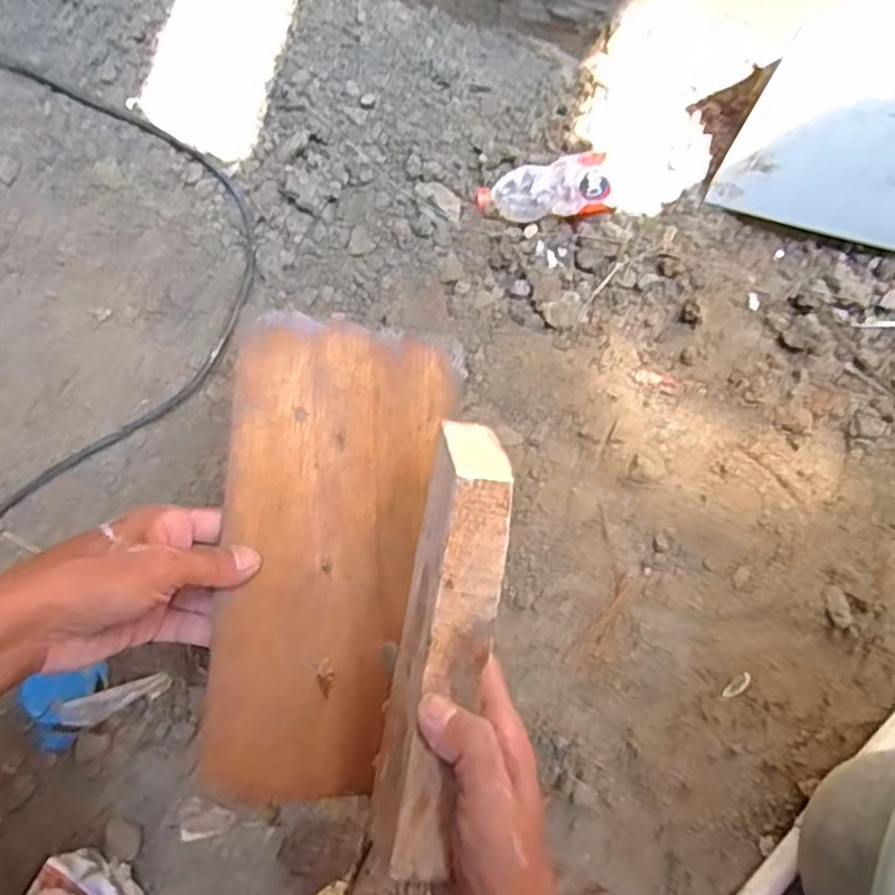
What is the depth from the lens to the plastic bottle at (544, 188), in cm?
65.4
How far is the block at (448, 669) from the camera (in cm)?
36.5
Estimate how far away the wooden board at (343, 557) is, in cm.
44.8
